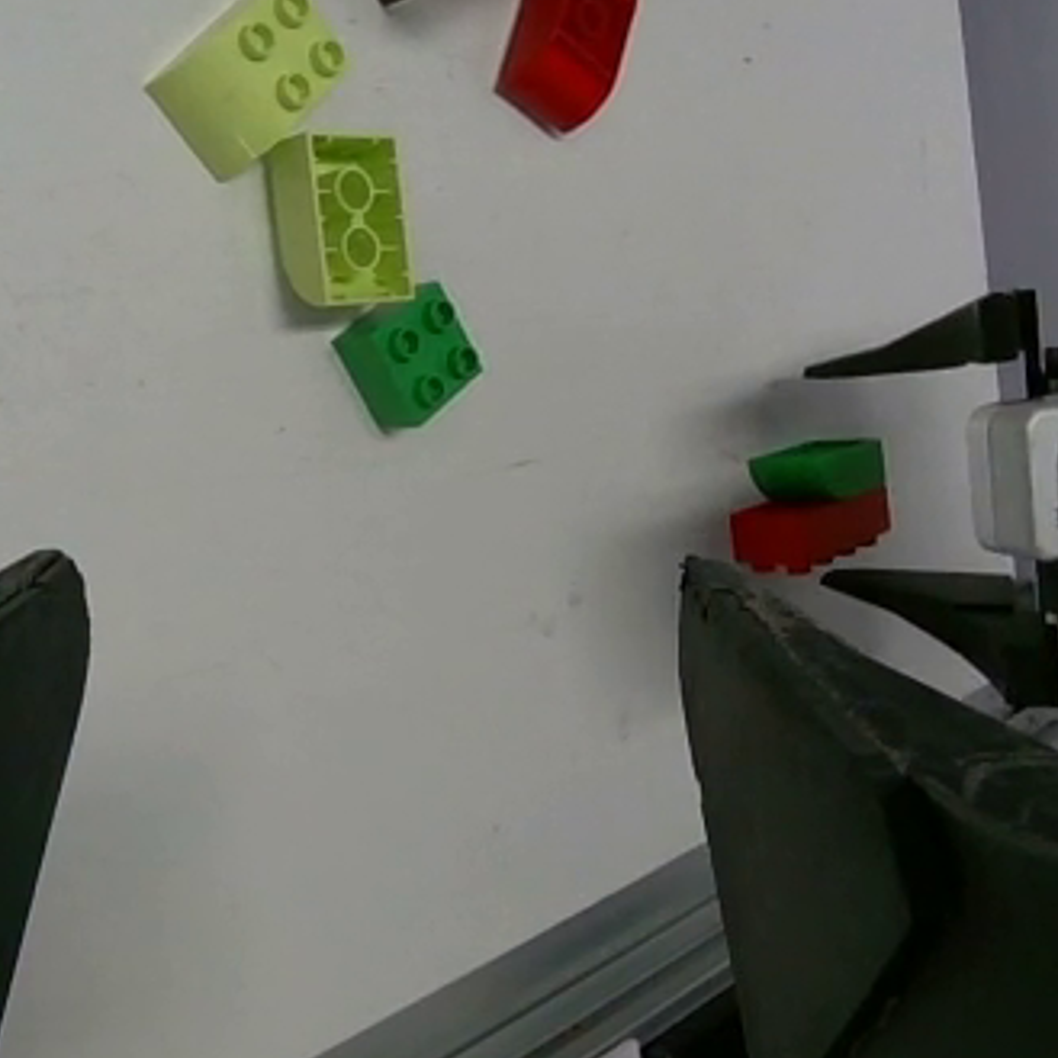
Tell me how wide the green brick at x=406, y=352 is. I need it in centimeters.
3.6 centimeters
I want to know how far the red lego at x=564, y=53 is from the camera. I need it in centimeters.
41.3 centimeters
